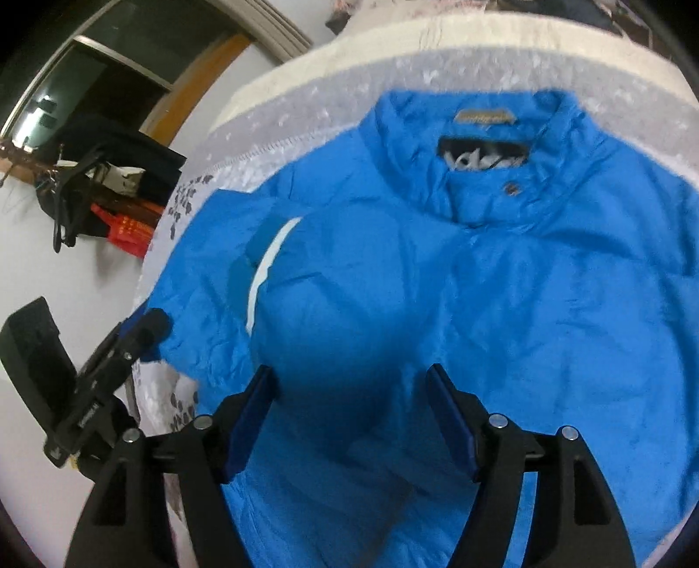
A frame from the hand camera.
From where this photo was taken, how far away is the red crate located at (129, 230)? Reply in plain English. In camera coordinates, the red crate located at (129, 230) has a depth of 80.2 centimetres.
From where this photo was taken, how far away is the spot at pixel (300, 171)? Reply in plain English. In camera coordinates, the spot at pixel (300, 171) has a depth of 22.2 centimetres.
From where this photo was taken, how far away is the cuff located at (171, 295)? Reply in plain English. In camera coordinates, the cuff located at (171, 295) has a depth of 16.1 centimetres.
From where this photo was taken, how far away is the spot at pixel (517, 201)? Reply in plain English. In camera coordinates, the spot at pixel (517, 201) has a depth of 13.2 centimetres.
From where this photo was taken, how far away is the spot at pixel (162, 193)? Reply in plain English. In camera coordinates, the spot at pixel (162, 193) has a depth of 90.9 centimetres.
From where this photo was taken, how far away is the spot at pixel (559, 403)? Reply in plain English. In camera coordinates, the spot at pixel (559, 403) has a depth of 9.6 centimetres.
